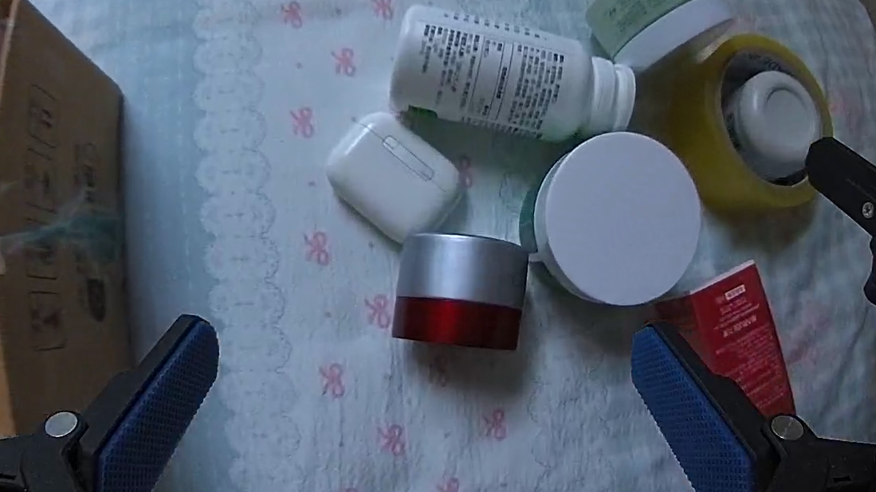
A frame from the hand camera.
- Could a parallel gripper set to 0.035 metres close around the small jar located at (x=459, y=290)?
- No
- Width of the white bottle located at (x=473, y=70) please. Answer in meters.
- Approximately 0.04 metres
